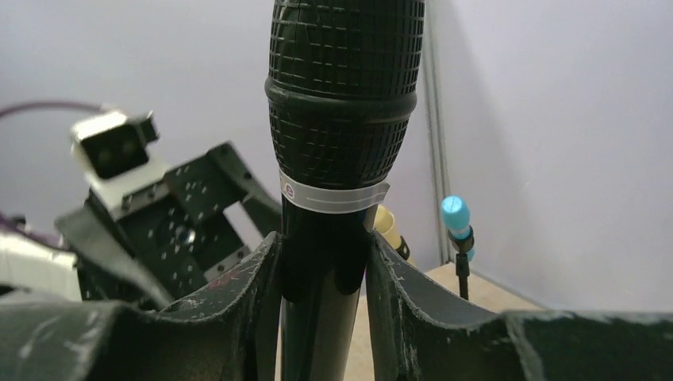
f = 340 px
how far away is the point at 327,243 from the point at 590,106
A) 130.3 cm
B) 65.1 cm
B
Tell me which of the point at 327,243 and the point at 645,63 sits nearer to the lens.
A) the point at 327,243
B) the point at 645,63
A
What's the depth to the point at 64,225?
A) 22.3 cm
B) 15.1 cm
A
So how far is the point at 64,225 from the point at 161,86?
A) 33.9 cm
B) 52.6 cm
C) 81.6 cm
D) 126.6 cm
B
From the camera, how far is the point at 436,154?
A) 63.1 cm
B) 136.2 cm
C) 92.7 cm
C
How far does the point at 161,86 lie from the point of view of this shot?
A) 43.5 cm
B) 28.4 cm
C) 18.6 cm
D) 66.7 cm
D
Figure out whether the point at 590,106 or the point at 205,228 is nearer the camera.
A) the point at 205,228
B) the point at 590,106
A
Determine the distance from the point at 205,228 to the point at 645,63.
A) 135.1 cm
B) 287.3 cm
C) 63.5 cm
C
